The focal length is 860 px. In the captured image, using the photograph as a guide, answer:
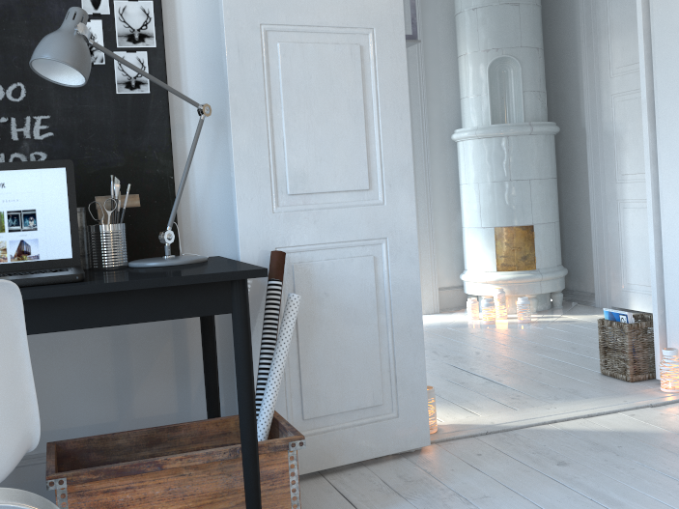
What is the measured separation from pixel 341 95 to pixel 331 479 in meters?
1.27

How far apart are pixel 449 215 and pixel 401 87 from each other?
3.57 metres

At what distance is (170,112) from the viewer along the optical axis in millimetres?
2789

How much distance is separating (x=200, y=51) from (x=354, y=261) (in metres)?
0.87

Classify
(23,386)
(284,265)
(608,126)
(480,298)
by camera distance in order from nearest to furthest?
(23,386) → (284,265) → (608,126) → (480,298)

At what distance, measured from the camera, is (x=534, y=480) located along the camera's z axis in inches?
106

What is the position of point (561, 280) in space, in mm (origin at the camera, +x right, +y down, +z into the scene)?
(1588, 185, 6131)

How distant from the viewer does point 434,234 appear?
6361mm

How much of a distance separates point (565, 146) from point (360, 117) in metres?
3.95

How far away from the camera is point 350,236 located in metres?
2.88

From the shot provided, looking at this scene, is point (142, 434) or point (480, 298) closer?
point (142, 434)

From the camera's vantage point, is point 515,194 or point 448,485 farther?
point 515,194

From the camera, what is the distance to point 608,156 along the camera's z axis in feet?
19.3

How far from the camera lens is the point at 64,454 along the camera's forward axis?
96.0 inches

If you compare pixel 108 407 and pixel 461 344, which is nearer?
pixel 108 407

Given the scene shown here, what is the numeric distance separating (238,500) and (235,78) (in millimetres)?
1265

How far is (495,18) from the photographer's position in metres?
5.93

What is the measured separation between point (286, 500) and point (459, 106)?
4597mm

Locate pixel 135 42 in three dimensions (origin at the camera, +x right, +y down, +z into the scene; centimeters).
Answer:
(-64, -67, 269)

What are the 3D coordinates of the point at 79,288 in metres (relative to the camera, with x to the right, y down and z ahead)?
(-0.60, 0.08, 1.98)

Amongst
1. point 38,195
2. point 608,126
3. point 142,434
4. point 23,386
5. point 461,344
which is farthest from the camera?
point 608,126

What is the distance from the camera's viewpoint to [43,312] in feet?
6.59

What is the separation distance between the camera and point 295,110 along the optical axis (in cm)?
277
